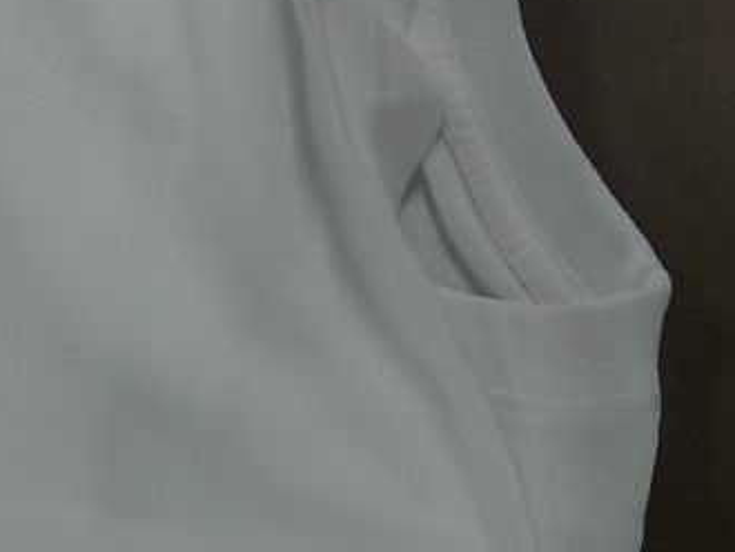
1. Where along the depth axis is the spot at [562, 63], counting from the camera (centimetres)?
24.0 cm
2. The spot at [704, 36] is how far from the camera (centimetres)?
23.0 cm
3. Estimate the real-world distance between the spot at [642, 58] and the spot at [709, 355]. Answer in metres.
0.069 m
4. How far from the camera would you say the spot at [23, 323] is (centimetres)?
27.1 cm
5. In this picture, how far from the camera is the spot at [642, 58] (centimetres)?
23.4 cm
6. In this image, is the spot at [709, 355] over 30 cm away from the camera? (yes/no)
No
